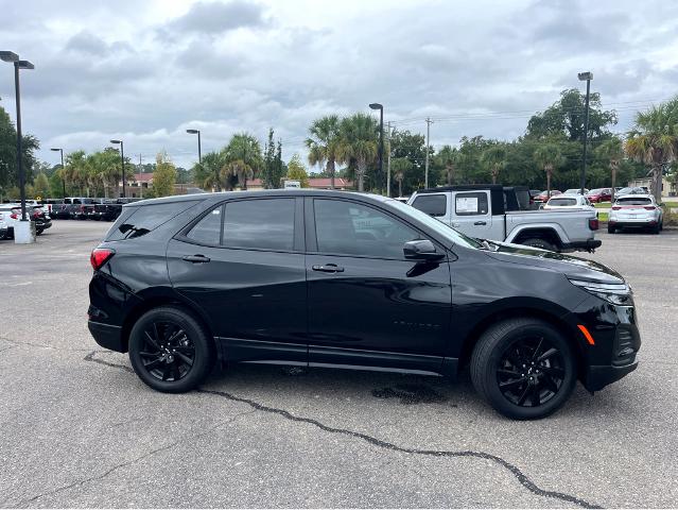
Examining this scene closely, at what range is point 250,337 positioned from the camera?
4195mm

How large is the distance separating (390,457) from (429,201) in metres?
8.09

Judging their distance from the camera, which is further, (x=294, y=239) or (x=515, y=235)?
(x=515, y=235)

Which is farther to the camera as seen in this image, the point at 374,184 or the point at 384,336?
the point at 374,184

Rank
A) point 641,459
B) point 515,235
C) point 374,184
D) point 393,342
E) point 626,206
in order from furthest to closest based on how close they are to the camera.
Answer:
point 374,184 → point 626,206 → point 515,235 → point 393,342 → point 641,459

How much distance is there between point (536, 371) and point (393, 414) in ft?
3.48

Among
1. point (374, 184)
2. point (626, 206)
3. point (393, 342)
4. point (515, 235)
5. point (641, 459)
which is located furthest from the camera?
point (374, 184)

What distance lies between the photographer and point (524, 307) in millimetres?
3748

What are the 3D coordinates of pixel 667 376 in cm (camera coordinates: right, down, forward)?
(282, 104, 462)

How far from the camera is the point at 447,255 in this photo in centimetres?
388

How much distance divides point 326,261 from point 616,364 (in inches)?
84.7

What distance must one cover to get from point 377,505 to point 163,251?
2.65 m

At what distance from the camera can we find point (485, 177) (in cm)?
6316

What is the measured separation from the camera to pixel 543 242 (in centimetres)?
1002

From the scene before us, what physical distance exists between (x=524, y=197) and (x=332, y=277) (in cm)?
1153

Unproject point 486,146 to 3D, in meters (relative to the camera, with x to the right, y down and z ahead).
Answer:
(19.05, -14.05, 69.56)

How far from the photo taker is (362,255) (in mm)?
4012

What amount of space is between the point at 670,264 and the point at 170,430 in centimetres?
1153

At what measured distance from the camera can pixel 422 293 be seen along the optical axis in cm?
384

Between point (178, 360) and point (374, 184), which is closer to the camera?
point (178, 360)

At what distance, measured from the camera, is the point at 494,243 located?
4.74m

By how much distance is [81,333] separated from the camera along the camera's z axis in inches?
253

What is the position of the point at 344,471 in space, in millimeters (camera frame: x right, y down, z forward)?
(31, 1262, 3146)
